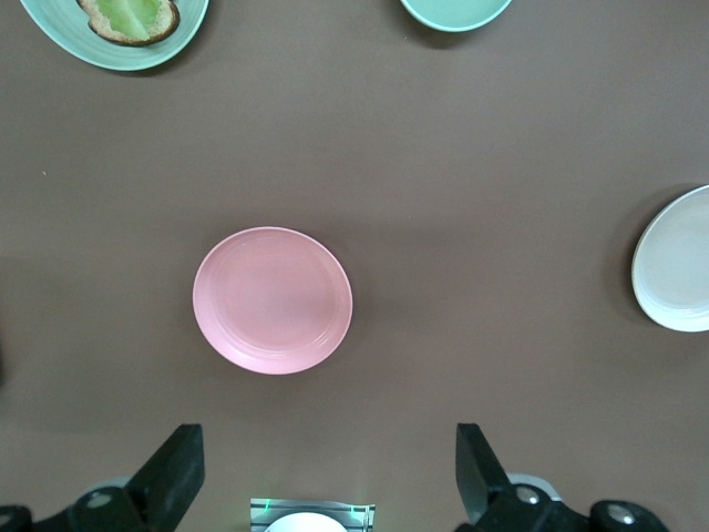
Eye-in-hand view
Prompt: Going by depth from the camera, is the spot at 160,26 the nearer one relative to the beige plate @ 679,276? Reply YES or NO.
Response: YES.

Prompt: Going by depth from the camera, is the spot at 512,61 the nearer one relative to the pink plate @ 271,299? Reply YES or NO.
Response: YES.

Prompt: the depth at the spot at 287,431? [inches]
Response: 24.7

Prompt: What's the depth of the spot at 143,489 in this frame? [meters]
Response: 0.114

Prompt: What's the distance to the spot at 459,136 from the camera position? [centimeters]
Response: 50.3

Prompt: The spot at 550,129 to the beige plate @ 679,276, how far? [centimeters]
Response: 26.6

